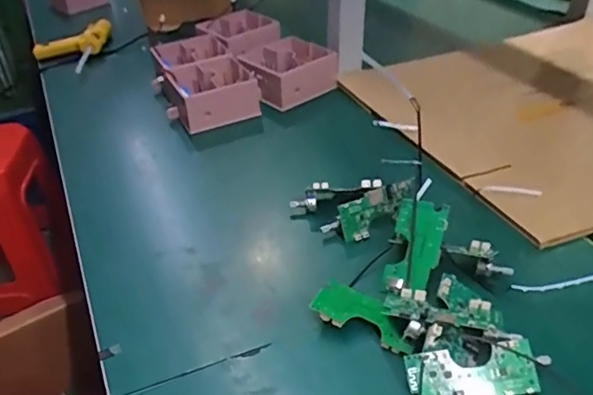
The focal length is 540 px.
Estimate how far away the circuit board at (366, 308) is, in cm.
43.0
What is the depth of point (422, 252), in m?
0.448
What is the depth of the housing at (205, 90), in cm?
76.9
